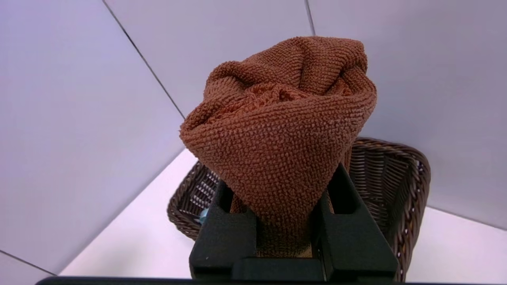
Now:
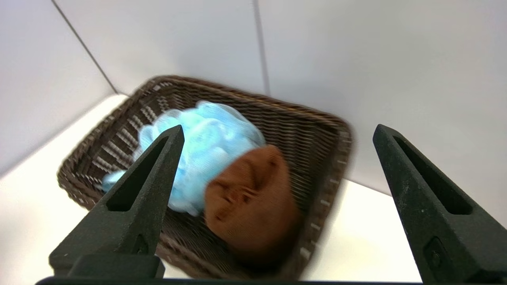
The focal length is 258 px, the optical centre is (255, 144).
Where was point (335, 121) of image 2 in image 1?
[405, 151]
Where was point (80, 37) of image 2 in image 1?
[171, 96]
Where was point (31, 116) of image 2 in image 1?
[138, 163]
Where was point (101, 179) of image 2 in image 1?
[198, 214]
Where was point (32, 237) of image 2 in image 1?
[145, 263]
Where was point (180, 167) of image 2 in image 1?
hidden
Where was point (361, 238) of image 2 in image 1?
[451, 268]
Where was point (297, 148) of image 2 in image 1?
[369, 177]
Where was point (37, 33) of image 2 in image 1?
[142, 99]
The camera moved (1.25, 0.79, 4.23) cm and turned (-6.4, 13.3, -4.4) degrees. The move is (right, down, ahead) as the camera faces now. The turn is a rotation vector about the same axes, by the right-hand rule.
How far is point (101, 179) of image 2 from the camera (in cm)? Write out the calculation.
In image 1: (198, 214)
Lens distortion: small
With the camera's turn undone = (198, 214) rotated by (6.4, -13.3, 4.4) degrees = (128, 181)
Shift in x = 128 − 101 = 27 px
Pixels from centre = 128 − 255 = -127 px
Depth = (focal length × move right − pixels from centre × move ahead) ÷ shift = (258 × 1.25 − (-127) × 4.23) ÷ 27 = (322.5 − (-537.21)) ÷ 27 = 859.71 ÷ 27 = 31.8 cm
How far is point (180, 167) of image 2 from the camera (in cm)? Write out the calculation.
In image 1: hidden, so can't triangulate
Depth ≈ 26.3 cm
